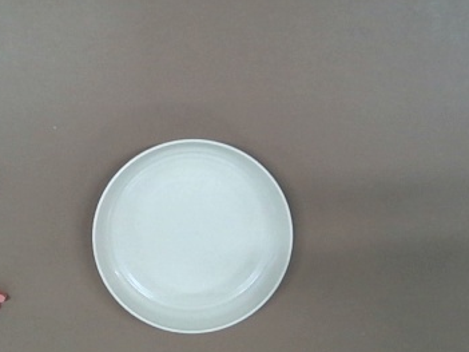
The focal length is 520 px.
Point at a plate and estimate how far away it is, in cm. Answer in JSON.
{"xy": [193, 222], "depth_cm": 52.8}
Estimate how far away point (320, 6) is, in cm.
50.1
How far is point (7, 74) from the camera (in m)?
0.509
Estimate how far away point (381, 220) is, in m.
0.534
